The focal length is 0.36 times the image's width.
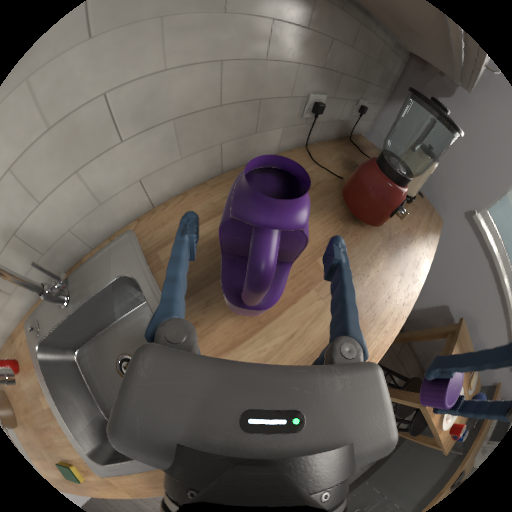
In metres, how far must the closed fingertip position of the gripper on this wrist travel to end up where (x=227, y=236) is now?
0.038

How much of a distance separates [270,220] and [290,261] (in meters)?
0.099

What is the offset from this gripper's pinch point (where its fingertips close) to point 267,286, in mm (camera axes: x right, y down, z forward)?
(1, 44, -25)

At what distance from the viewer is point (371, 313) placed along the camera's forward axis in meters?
0.354

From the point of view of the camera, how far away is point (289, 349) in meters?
0.312

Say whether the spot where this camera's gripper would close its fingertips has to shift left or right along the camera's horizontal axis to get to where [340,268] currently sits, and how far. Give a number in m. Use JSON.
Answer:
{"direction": "right", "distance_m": 0.057}

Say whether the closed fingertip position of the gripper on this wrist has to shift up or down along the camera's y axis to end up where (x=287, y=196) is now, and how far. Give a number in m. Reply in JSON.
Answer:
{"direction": "up", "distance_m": 0.066}

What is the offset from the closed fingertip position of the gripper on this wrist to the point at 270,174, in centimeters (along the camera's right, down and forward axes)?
(1.1, -9.0, 5.5)

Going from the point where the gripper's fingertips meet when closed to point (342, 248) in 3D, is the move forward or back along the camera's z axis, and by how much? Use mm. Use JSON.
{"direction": "back", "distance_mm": 20}

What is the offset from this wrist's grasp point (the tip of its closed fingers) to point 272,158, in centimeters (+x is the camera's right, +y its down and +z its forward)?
(0.6, -6.5, -3.1)

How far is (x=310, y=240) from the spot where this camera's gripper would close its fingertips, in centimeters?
26.0

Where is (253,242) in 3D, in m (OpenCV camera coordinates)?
(-0.002, -0.011, 0.148)

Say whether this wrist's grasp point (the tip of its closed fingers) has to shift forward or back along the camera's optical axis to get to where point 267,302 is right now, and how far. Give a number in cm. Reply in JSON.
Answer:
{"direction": "forward", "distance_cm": 5.1}

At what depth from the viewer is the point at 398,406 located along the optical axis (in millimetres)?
600

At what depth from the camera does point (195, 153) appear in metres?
0.351

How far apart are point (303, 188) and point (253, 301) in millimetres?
127

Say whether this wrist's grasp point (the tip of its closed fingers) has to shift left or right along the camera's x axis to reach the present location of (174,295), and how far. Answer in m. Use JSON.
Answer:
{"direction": "left", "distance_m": 0.049}

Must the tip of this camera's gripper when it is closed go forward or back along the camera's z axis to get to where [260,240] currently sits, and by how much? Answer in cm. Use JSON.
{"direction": "back", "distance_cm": 3.2}

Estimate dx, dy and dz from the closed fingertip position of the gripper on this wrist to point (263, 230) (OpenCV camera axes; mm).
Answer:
(-2, -1, -31)

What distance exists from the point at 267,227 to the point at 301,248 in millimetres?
65
